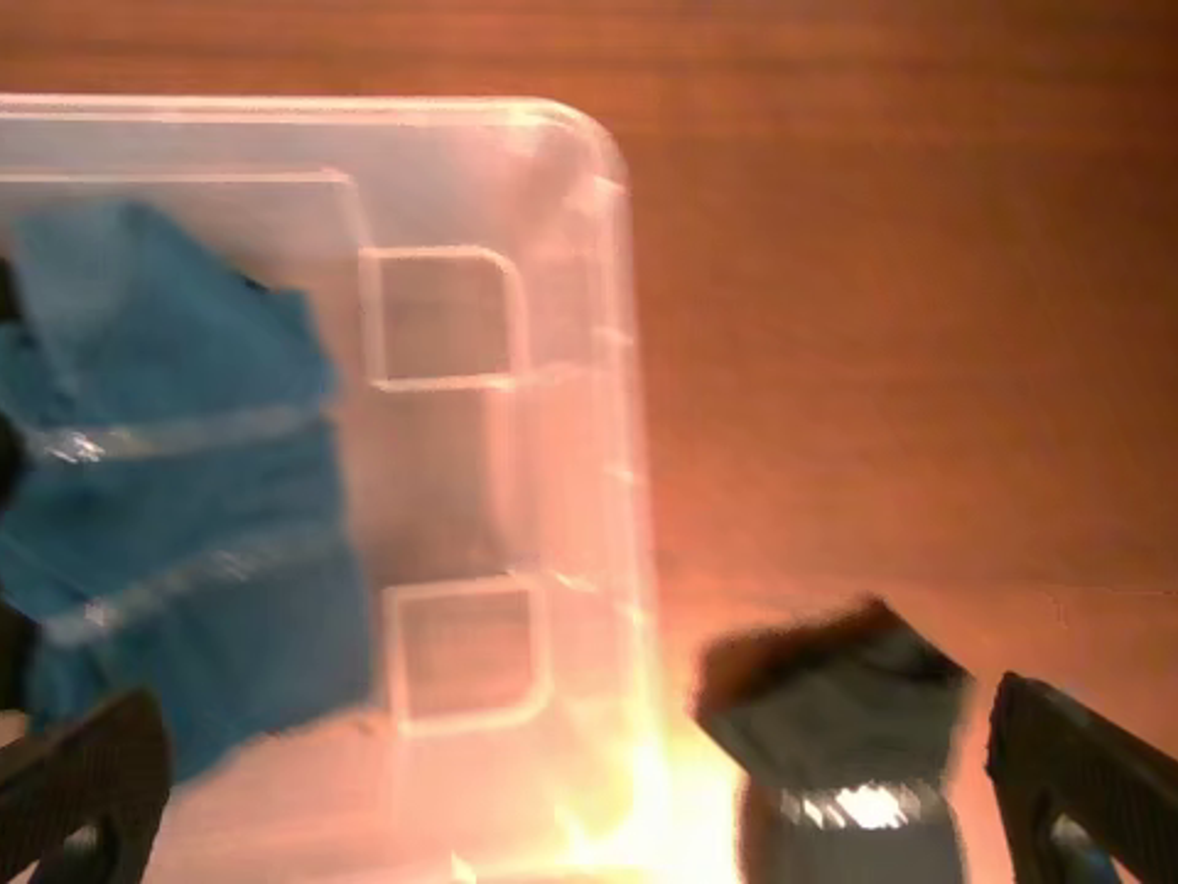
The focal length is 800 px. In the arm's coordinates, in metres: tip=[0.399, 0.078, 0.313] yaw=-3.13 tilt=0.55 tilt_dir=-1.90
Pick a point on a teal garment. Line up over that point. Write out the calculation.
Teal garment: at (165, 541)
Spot straight below the gripper: (420, 559)
Gap right in the image ~ -0.106 m
Gap up in the image ~ 0.012 m
Image right, in the arm's axes = (cos(yaw), sin(yaw)) = (cos(-3.13), sin(-3.13)) = (-1.000, -0.012)
Image up, in the arm's axes = (-sin(yaw), cos(yaw)) = (0.012, -1.000)
Move = gap right * image right + gap up * image up = -0.106 * (-1.000, -0.012) + 0.012 * (0.012, -1.000) = (0.106, -0.011) m
Goal = tip + move = (0.399, 0.078) + (0.106, -0.011) = (0.505, 0.067) m
Length of the move = sqrt(0.106**2 + (-0.011)**2) = 0.107 m
Lined up before the move (within 0.02 m)? 0.107 >= 0.02, so no
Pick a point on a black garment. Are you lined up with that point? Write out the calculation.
Black garment: at (845, 728)
Spot straight below the gripper: (420, 559)
Gap right in the image ~ 0.224 m
Gap up in the image ~ -0.089 m
Image right, in the arm's axes = (cos(yaw), sin(yaw)) = (cos(-3.13), sin(-3.13)) = (-1.000, -0.012)
Image up, in the arm's axes = (-sin(yaw), cos(yaw)) = (0.012, -1.000)
Move = gap right * image right + gap up * image up = 0.224 * (-1.000, -0.012) + (-0.089) * (0.012, -1.000) = (-0.225, 0.086) m
Goal = tip + move = (0.399, 0.078) + (-0.225, 0.086) = (0.174, 0.164) m
Length of the move = sqrt((-0.225)**2 + 0.086**2) = 0.241 m
Lined up (within 0.02 m)? 0.241 >= 0.02, so no
